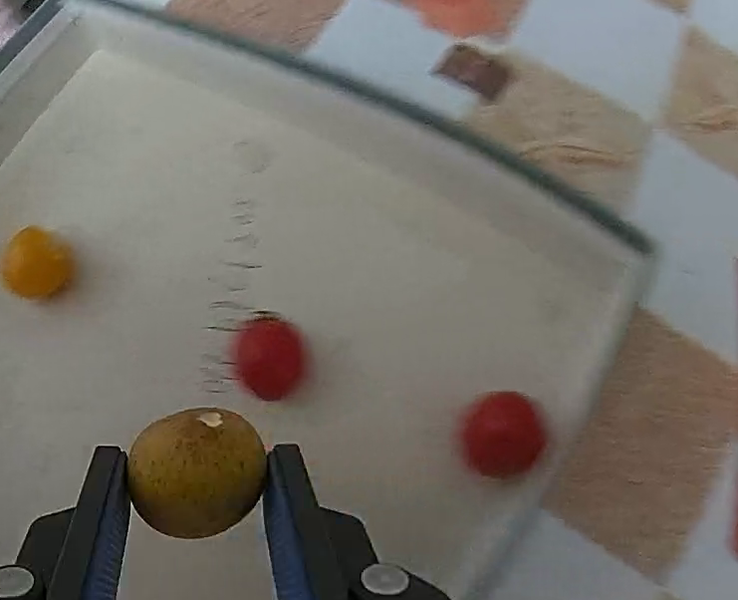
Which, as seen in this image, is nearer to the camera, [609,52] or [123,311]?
[123,311]

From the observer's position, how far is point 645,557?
0.151 metres

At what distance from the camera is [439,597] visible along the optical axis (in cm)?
7.5

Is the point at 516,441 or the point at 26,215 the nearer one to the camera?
the point at 516,441

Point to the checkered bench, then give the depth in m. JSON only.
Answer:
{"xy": [558, 51], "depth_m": 0.209}

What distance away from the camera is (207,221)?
182mm

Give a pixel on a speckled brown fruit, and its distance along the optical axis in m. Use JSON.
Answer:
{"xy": [196, 471], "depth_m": 0.101}

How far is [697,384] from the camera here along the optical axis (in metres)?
0.167

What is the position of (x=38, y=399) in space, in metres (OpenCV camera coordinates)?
(-0.098, 0.030, 0.163)

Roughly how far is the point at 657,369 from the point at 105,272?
172mm

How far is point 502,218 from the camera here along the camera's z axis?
0.173 metres

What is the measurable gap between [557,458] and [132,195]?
0.153 metres

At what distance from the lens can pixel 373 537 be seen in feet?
0.499

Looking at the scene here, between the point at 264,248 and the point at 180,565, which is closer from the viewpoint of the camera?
the point at 180,565

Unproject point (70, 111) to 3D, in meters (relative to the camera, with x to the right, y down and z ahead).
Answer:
(-0.108, -0.072, 0.201)

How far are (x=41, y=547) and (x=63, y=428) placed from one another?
0.094 meters

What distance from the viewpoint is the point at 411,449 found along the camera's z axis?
0.524ft

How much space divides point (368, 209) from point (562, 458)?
0.091 meters

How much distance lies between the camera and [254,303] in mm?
173
